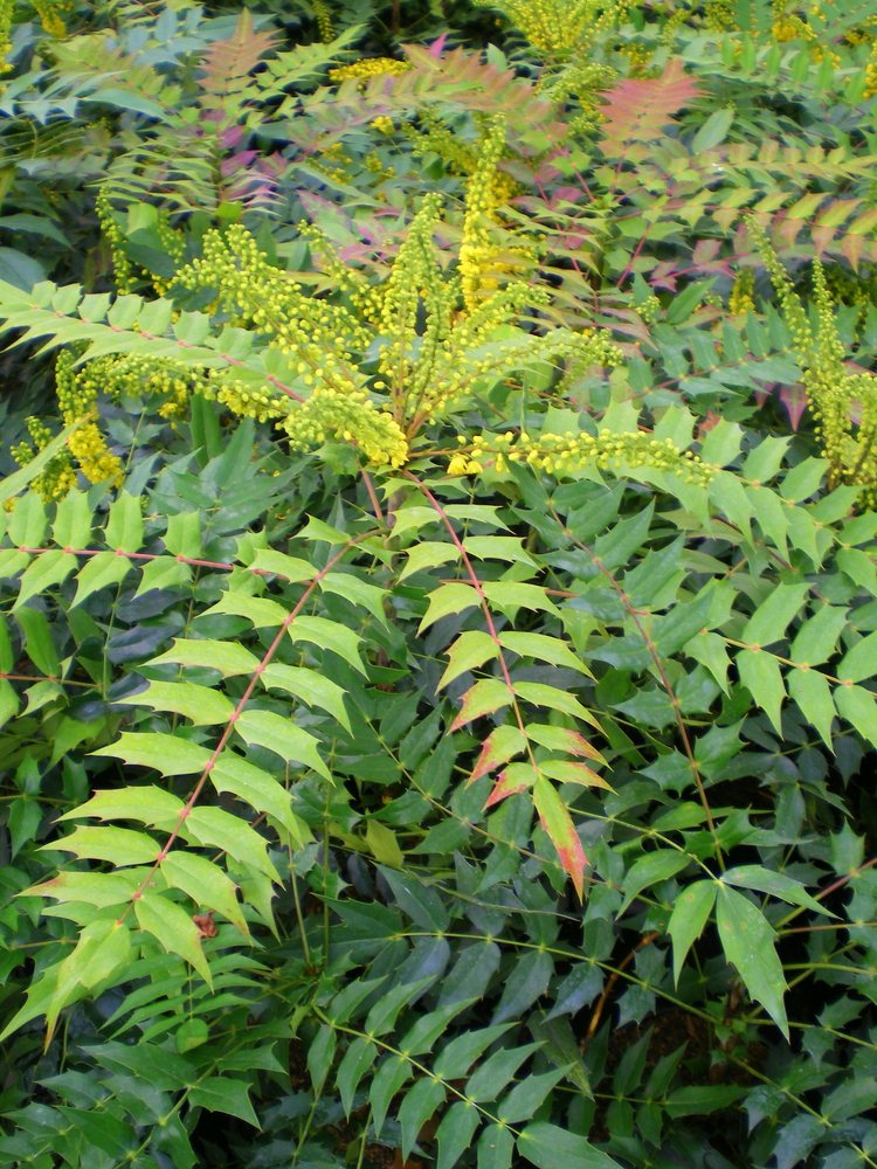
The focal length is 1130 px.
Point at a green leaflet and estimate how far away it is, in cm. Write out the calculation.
Pixel: (752, 952)
Edges: (723, 885), (787, 1033)
Size in pixels = sqrt((787 - 723)^2 + (1033 - 885)^2) = 161 px
Physical size ≈ 8.3 cm
Distance = focal length * physical size / size in pixels = 1130 * 8.3 / 161 = 58.3 cm
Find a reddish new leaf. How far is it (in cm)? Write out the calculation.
Pixel: (560, 830)
Edges: (537, 776), (580, 897)
Size in pixels = sqrt((580 - 537)^2 + (897 - 776)^2) = 128 px
Physical size ≈ 6.5 cm
Distance = focal length * physical size / size in pixels = 1130 * 6.5 / 128 = 57.4 cm
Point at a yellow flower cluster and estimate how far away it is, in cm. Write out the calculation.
Pixel: (581, 454)
Edges: (455, 454), (715, 470)
Size in pixels = sqrt((715 - 455)^2 + (470 - 454)^2) = 260 px
Physical size ≈ 16.0 cm
Distance = focal length * physical size / size in pixels = 1130 * 16.0 / 260 = 69.5 cm
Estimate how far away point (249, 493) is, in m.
0.777
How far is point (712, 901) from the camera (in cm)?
60.6
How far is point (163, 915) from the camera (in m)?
0.539
